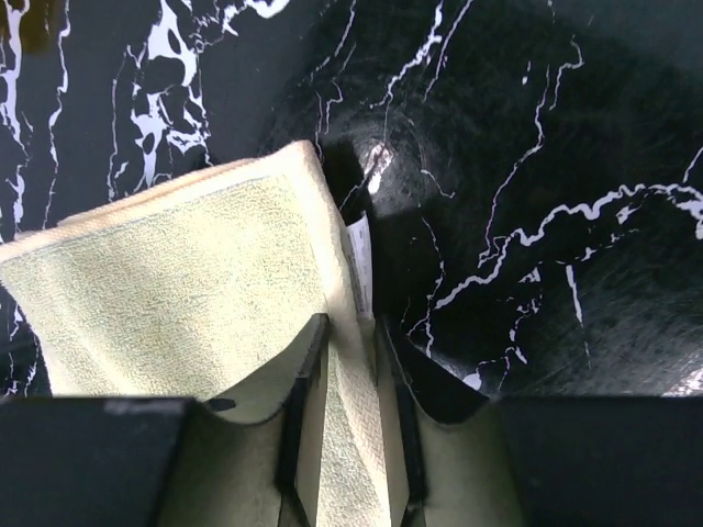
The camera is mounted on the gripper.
1. How far away from the viewer does the point at (599, 144) sit? Report lengths in cm. Reply in plain English.
11.5 cm.
2. Please report the distance between the lens and the point at (193, 318). Report lengths in cm. Reply in plain English.
The camera is 18.0 cm from the point at (193, 318).
3. I want the depth gap: how far behind the point at (88, 496) is the point at (234, 290)? Report lengths in cm. Reply in plain English.
About 14.0 cm further away.
4. Which sits in front relative to the camera, the point at (364, 114) or the point at (186, 154)? Reply in plain English.
The point at (364, 114) is closer.
5. Determine the distance from the point at (470, 226) to the point at (88, 496). Report lengths in cm. Reply in plain English.
It comes to 12.1 cm.
6. How far into the scene is the point at (470, 226), counting from the camera? Report lengths in cm. Reply in plain English.
Somewhere near 13.4 cm.
7. Can you estimate how far the point at (364, 114) is from the point at (234, 290)? Report lengths in cm. Reply in plain English.
They're about 8.3 cm apart.
